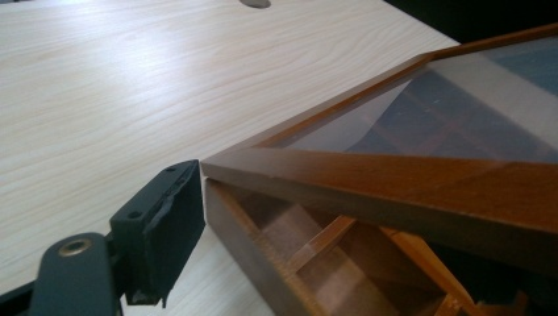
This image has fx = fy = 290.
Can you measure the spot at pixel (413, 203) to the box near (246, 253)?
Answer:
11.9 centimetres
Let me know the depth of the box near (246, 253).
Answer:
16.1 centimetres
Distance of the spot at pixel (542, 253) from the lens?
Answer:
4.5 centimetres
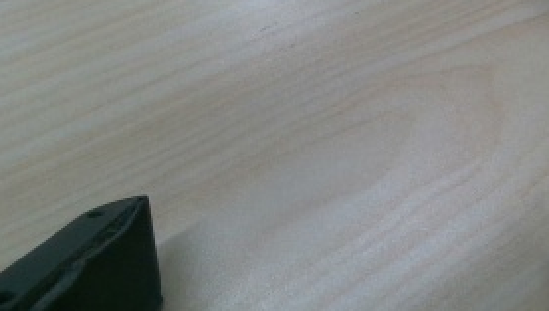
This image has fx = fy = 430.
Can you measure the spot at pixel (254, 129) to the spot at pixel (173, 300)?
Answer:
4.9 centimetres
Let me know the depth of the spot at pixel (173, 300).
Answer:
9.8 centimetres
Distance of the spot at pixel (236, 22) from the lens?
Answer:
14.2 centimetres
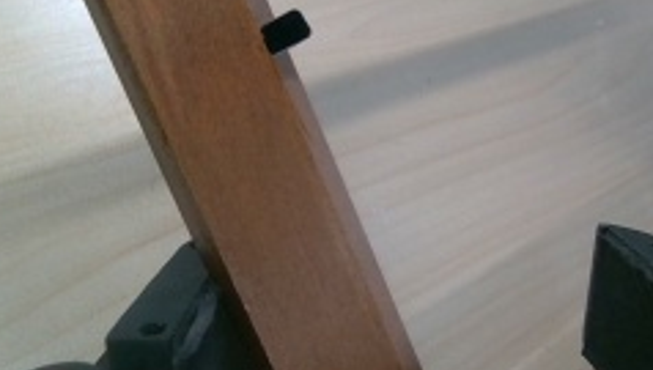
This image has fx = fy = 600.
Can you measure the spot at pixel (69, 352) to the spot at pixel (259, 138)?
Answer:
9.6 centimetres
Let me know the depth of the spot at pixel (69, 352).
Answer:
14.4 centimetres
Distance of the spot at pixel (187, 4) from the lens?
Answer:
7.6 centimetres
